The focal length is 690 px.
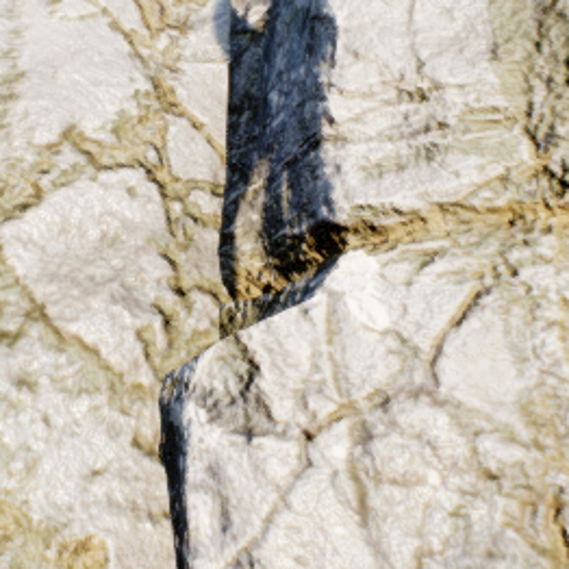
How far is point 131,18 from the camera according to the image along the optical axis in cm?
666

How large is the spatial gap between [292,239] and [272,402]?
1276 mm

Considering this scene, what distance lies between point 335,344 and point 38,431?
192 cm

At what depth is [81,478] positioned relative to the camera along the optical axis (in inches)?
173

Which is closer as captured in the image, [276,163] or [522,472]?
[522,472]

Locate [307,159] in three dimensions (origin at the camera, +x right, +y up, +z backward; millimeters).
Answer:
(149, 913, -4988)

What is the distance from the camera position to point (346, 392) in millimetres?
4227

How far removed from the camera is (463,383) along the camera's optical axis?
13.6ft

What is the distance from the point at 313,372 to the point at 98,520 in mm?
1558

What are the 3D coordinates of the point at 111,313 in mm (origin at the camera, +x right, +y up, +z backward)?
(-1279, -199, -5082)

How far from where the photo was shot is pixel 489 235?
451cm

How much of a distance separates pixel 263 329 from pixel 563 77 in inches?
98.7

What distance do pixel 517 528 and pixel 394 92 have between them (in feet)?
8.72

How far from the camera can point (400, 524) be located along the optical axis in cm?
397

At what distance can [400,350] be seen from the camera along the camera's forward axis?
4.25 meters

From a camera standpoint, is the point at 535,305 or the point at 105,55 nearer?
the point at 535,305

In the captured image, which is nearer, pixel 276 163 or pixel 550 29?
pixel 550 29

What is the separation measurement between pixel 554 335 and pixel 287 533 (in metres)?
1.78

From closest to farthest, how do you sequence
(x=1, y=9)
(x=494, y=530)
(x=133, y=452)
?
(x=494, y=530), (x=133, y=452), (x=1, y=9)

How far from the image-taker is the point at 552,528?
155 inches

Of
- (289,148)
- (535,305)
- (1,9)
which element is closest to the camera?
(535,305)

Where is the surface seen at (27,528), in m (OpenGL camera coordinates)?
(-1.49, -1.36, -4.09)

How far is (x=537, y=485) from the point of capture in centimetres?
398
